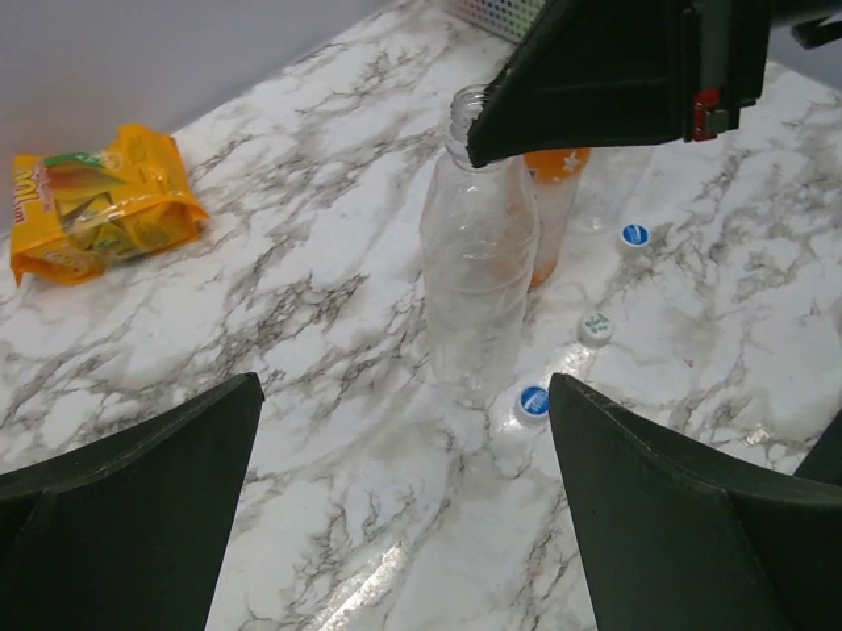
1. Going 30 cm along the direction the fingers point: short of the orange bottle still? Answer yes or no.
no
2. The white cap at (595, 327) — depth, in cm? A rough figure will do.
45
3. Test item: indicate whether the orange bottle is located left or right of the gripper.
right
